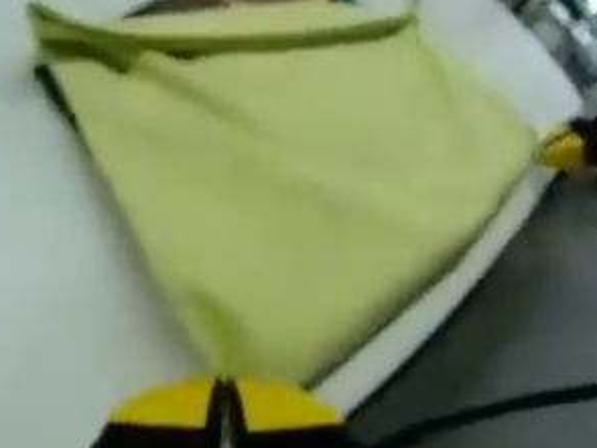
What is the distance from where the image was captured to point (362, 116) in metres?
0.247

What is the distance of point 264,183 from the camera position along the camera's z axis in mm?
175

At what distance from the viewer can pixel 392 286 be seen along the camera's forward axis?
17.9 centimetres

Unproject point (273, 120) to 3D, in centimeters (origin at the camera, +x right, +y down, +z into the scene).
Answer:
(-1.2, -4.9, 20.3)

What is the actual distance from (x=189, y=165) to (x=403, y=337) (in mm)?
118

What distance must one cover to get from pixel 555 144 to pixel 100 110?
1.150 ft

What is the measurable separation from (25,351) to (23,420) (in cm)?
2.2

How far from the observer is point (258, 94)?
208mm

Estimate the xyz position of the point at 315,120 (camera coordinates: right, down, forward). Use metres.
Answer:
(0.010, -0.054, 0.222)

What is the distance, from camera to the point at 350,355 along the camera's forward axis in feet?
0.541

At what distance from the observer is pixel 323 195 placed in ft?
0.621

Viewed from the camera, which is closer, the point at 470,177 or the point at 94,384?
the point at 94,384

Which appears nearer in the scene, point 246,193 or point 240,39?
point 246,193

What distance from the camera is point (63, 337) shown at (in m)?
0.116

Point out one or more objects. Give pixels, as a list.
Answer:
- black cable (575, 396)

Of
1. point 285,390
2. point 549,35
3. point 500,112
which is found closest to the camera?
point 285,390

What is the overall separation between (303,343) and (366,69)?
206 mm

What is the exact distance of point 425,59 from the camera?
1.130ft
